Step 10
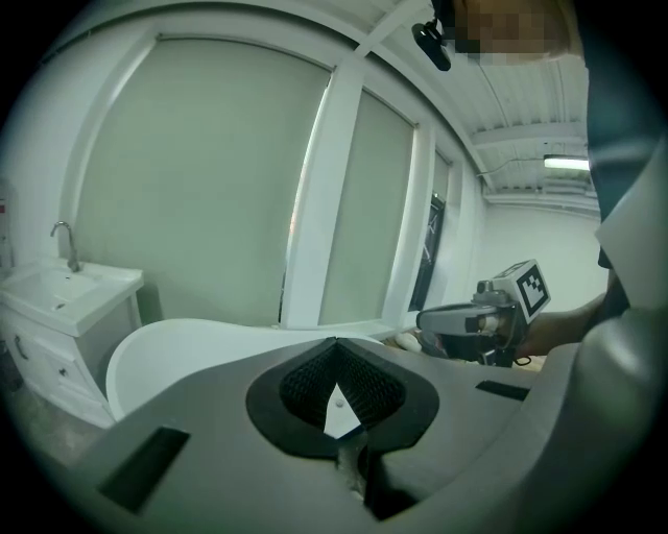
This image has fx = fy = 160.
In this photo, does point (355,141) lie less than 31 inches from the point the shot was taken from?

no

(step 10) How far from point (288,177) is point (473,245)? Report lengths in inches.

122.6 inches

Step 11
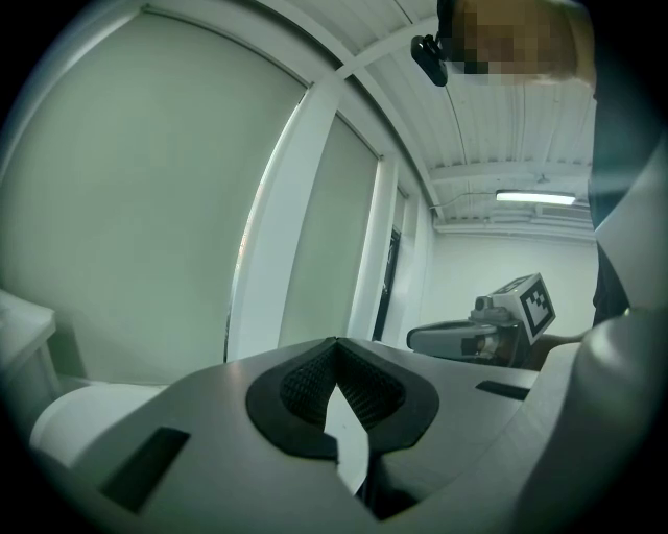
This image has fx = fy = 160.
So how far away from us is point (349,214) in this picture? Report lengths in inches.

55.3 inches

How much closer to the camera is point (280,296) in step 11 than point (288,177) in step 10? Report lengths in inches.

6.6 inches

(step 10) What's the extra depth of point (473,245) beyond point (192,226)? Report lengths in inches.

61.7 inches

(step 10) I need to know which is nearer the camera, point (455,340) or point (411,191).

point (455,340)

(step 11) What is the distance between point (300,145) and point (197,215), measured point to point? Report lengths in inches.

26.4 inches

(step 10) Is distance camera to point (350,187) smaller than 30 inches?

no

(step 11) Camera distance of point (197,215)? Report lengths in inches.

23.4 inches

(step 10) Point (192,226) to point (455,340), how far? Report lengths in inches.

46.4 inches

